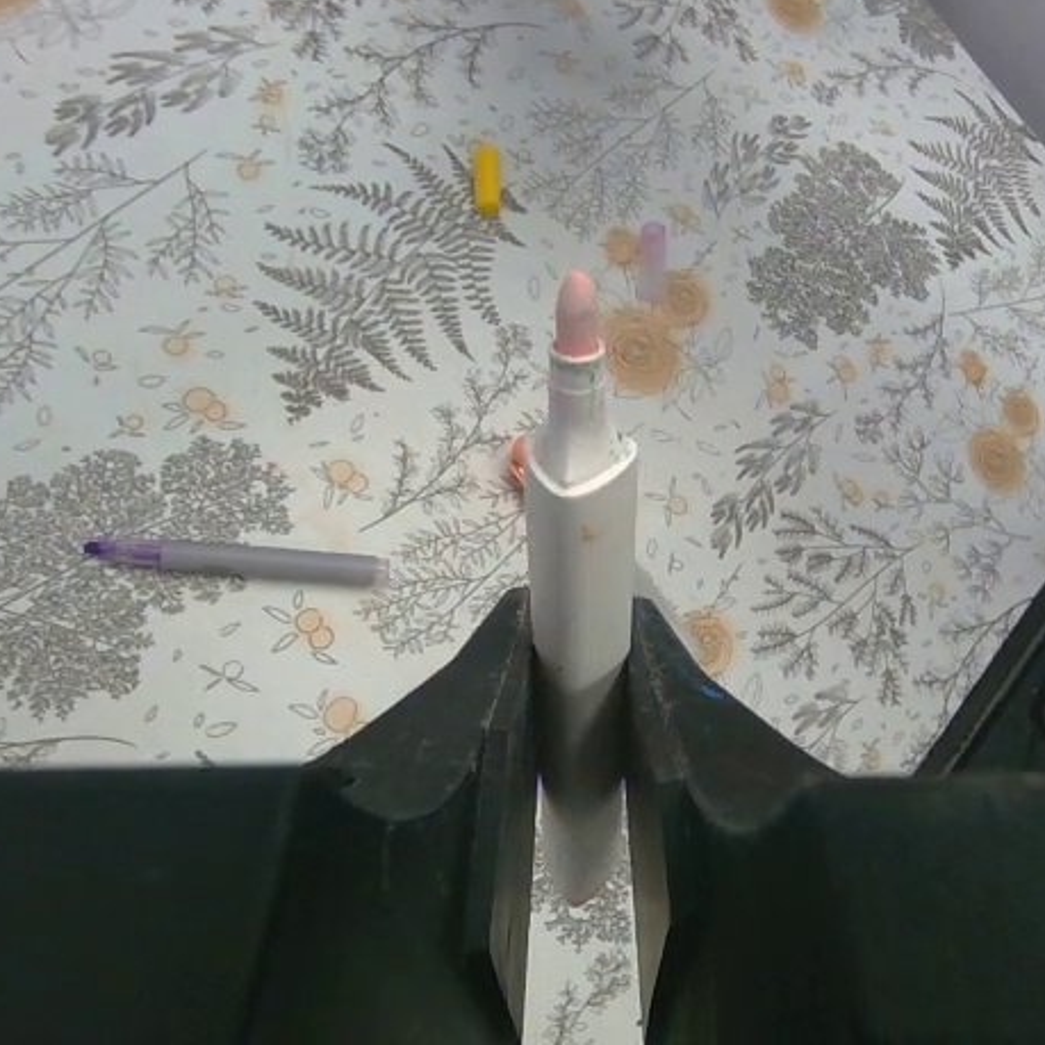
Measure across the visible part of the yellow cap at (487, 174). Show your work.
True size: about 3.5 cm
Edge pixels: (487, 144), (487, 217)
Size in the image = 217 - 144 = 73 px
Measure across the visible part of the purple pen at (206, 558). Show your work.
True size: about 10.5 cm
Edge pixels: (84, 549), (388, 573)
Size in the image = sqrt((388 - 84)^2 + (573 - 549)^2) = 305 px
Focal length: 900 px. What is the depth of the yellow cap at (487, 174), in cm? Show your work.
Distance = focal length * true size / size in the image = 900 * 3.5 / 73 = 43.2 cm
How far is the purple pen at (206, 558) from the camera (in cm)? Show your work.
Distance = focal length * true size / size in the image = 900 * 10.5 / 305 = 31.0 cm
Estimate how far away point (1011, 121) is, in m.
0.597
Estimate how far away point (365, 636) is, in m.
0.341
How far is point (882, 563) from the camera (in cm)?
44.4
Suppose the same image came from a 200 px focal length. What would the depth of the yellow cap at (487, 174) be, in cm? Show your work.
Distance = focal length * true size / size in the image = 200 * 3.5 / 73 = 9.6 cm
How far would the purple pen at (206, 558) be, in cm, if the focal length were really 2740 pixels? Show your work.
Distance = focal length * true size / size in the image = 2740 * 10.5 / 305 = 94.3 cm
